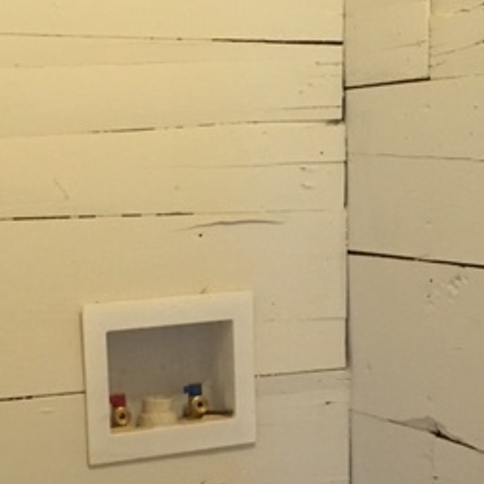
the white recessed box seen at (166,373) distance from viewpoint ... 252.7 cm.
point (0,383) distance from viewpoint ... 236.5 cm.
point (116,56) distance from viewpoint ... 236.7 cm.
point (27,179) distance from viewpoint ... 233.9 cm.
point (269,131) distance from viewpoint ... 246.8 cm.
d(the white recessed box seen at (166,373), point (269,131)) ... 35.8 cm.
